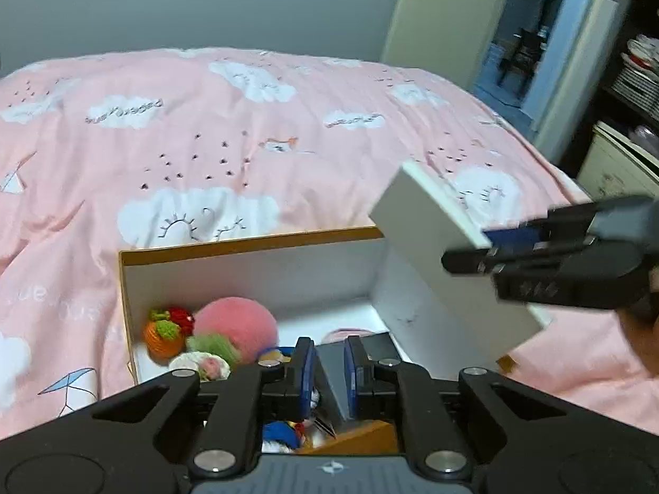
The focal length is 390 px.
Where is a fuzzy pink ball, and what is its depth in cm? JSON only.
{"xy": [243, 320], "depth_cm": 35.1}
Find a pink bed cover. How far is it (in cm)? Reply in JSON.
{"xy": [73, 163], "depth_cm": 53.5}
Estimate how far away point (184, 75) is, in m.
0.795
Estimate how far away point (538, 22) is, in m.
3.801
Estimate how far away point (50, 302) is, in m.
0.315
